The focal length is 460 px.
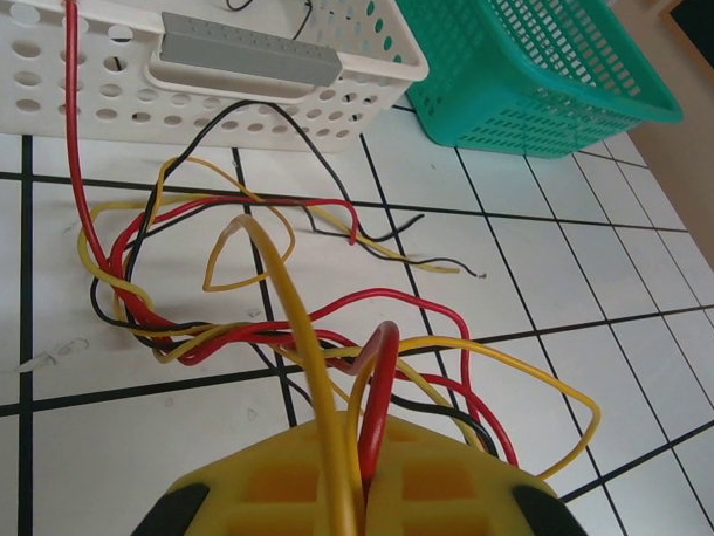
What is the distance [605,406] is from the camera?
333 millimetres

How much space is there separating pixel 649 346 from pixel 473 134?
24.3 cm

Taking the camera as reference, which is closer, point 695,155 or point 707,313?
point 707,313

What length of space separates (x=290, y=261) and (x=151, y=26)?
126 mm

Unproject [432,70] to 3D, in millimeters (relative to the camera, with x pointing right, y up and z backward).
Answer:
(57, 150, -351)

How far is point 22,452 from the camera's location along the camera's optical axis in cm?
15.5

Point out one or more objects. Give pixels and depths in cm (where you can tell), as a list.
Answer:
- white basket (118, 95): 19.8 cm
- yellow cable (286, 293)
- red cable (382, 358)

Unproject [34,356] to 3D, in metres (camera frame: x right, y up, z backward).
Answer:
(-0.120, -0.033, -0.169)

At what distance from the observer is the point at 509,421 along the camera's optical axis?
27.8 centimetres

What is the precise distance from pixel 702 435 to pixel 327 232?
358 millimetres

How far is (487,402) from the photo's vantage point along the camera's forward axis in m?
0.276

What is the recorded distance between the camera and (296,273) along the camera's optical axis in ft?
0.815

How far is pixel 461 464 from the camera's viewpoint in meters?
0.071

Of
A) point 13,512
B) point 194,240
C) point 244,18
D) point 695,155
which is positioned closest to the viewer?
point 13,512

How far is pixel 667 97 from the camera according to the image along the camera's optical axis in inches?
16.52

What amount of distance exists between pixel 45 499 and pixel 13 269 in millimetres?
87

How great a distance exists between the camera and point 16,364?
0.165 metres

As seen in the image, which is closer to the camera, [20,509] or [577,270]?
[20,509]
